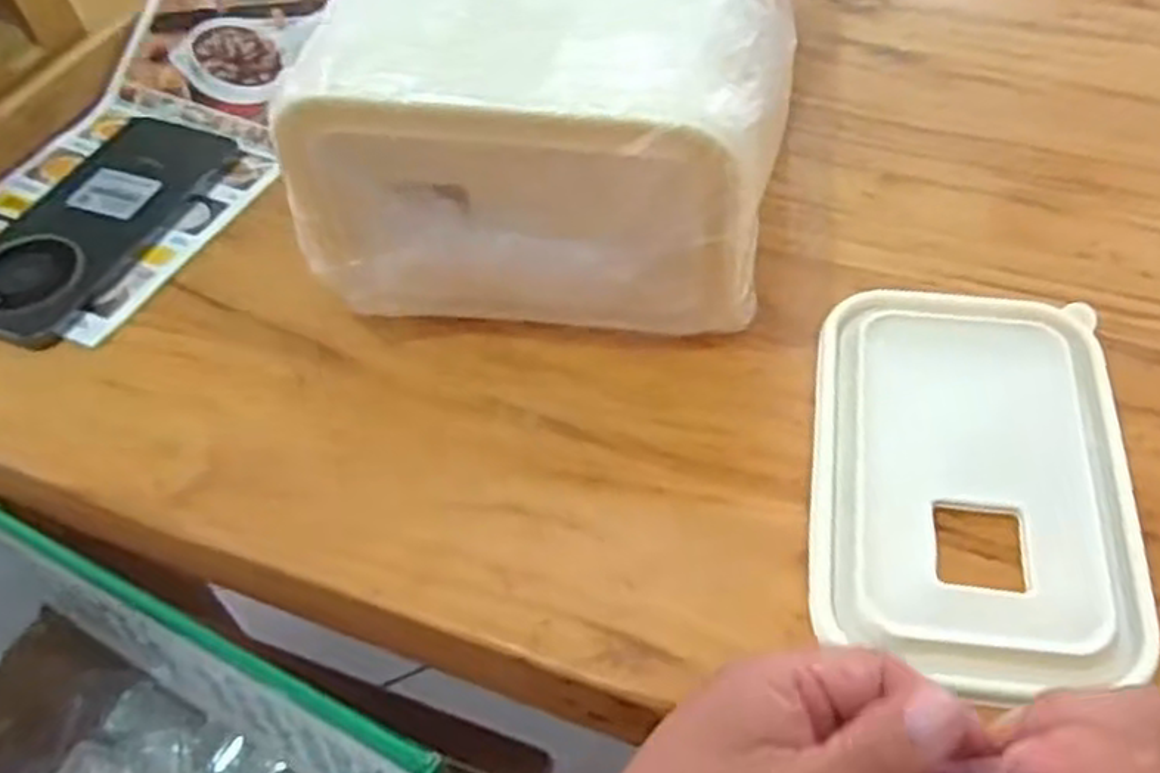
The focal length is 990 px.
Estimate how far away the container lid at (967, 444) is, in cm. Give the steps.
Edge pixels: (983, 296), (983, 702)
Physical size ≈ 17.7 cm
Apparent size = 702 − 296 = 406 px
Distance from the camera = focal length × physical size / apparent size = 990 × 17.7 / 406 = 43.2 cm
